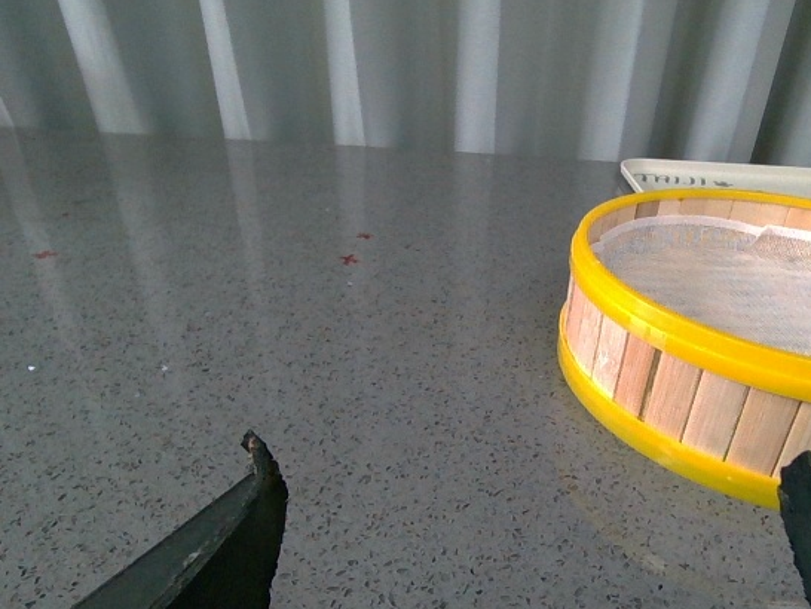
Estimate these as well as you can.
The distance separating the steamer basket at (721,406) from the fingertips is 14.9 cm.
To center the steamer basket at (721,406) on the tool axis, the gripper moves 8.5 cm to the right and 5.8 cm down.
